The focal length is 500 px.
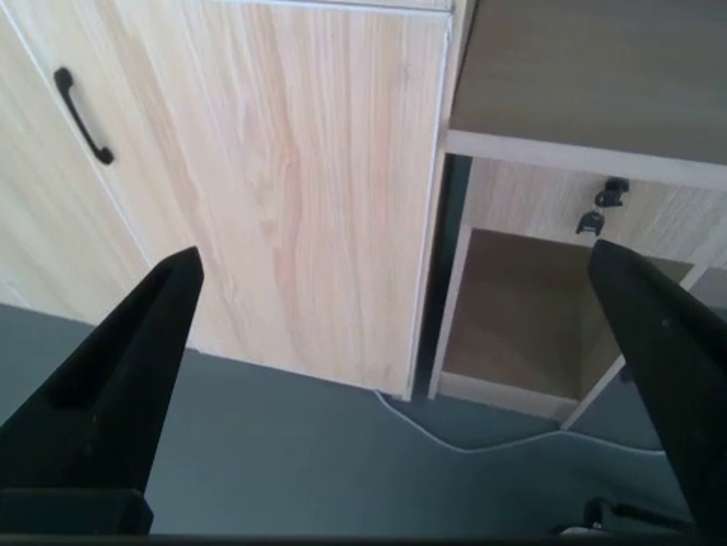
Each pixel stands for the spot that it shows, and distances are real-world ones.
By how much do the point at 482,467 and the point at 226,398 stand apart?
0.543 m

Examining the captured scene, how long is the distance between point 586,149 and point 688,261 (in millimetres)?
212

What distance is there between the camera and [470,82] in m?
0.543

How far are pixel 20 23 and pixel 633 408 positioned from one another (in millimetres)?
1198

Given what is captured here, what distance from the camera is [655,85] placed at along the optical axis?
54.2 cm

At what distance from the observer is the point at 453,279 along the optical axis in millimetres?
722

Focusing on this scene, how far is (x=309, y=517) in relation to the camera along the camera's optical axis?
3.009ft

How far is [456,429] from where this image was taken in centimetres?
102.6

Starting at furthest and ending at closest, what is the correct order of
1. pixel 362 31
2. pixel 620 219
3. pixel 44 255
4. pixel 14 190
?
pixel 44 255
pixel 14 190
pixel 620 219
pixel 362 31

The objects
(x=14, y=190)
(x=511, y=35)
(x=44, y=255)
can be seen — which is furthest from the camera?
(x=44, y=255)

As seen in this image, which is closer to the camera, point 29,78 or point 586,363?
point 29,78

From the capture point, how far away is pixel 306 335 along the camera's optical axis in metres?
0.871

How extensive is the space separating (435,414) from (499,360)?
0.595 feet

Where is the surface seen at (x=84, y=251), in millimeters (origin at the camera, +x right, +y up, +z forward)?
(-467, 36, 819)

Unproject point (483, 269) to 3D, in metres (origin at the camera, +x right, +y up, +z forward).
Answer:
(0.264, 0.007, 1.120)

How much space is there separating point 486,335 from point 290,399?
0.430 meters

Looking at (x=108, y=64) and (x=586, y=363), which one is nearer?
(x=108, y=64)

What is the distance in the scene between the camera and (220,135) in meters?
0.561

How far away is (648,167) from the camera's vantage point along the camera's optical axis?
1.576 feet

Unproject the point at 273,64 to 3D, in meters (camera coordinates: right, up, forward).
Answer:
(-0.087, 0.199, 0.481)

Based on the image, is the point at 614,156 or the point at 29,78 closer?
the point at 614,156

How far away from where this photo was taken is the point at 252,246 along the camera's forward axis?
0.707 metres

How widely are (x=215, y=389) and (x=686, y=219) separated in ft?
2.957
